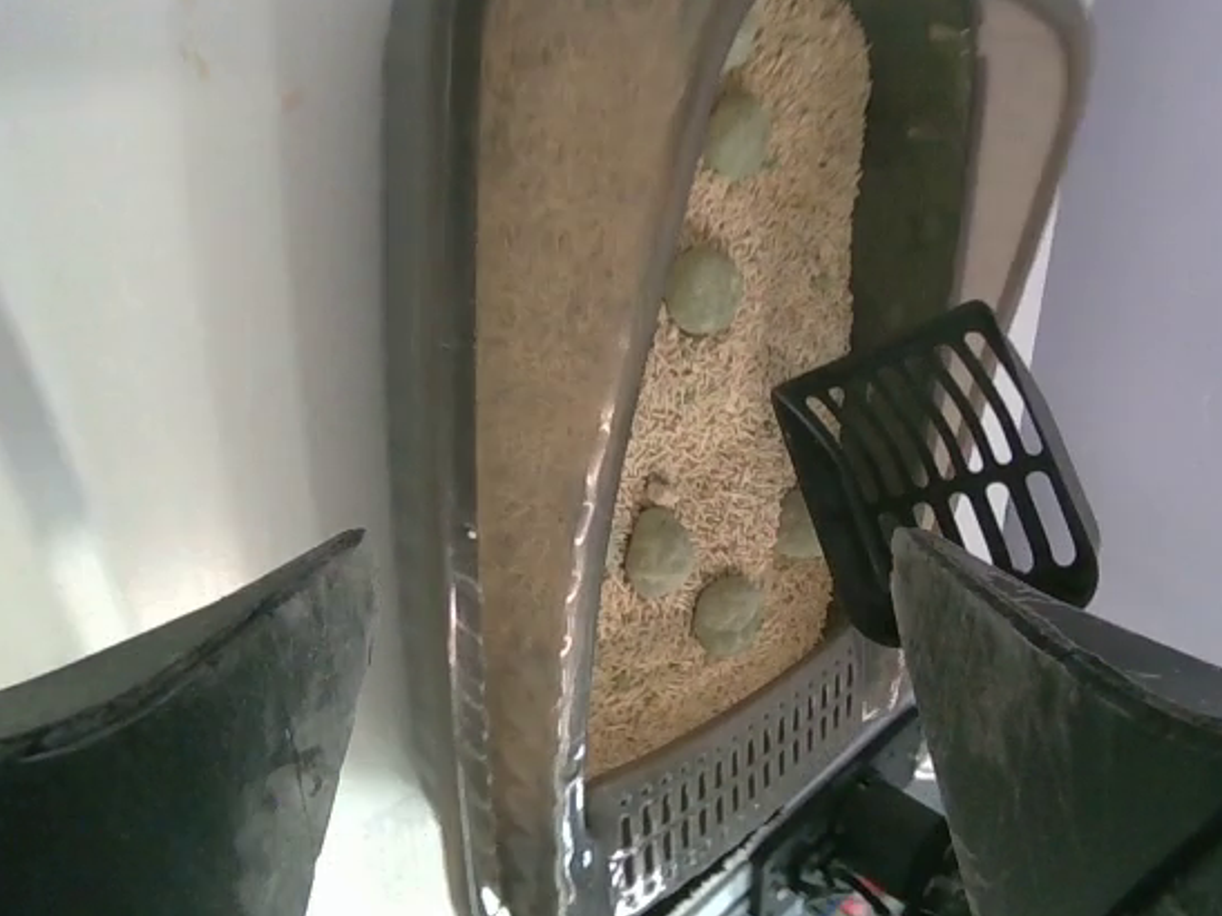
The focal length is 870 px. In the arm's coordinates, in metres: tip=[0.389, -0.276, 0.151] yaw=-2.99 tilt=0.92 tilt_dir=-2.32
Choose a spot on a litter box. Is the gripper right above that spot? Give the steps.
Litter box: pixel (541, 14)
Where the gripper would land: (277, 389)
Gap right in the picture ≈ 0.035 m
Gap up in the picture ≈ 0.090 m
Picture right, in the arm's axes = (cos(yaw), sin(yaw)) = (cos(-2.99), sin(-2.99)) = (-0.989, -0.151)
Picture up, in the arm's axes = (-sin(yaw), cos(yaw)) = (0.151, -0.989)
Move = gap right * picture right + gap up * picture up = 0.035 * (-0.989, -0.151) + 0.090 * (0.151, -0.989) = (-0.021, -0.094) m
Goal = tip + move = (0.389, -0.276) + (-0.021, -0.094) = (0.368, -0.370) m
Distance to move = sqrt((-0.021)^2 + (-0.094)^2) = 0.096 m
Lined up (within 0.02 m)? 0.096 >= 0.02, so no
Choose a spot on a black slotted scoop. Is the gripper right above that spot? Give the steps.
Black slotted scoop: pixel (890, 439)
Where the gripper would land: (277, 389)
Gap right in the picture ≈ 0.190 m
Gap up in the picture ≈ -0.044 m
Picture right, in the arm's axes = (cos(yaw), sin(yaw)) = (cos(-2.99), sin(-2.99)) = (-0.989, -0.151)
Picture up, in the arm's axes = (-sin(yaw), cos(yaw)) = (0.151, -0.989)
Move = gap right * picture right + gap up * picture up = 0.190 * (-0.989, -0.151) + (-0.044) * (0.151, -0.989) = (-0.195, 0.015) m
Goal = tip + move = (0.389, -0.276) + (-0.195, 0.015) = (0.194, -0.261) m
Distance to move = sqrt((-0.195)^2 + 0.015^2) = 0.196 m
Lined up (within 0.02 m)? 0.196 >= 0.02, so no
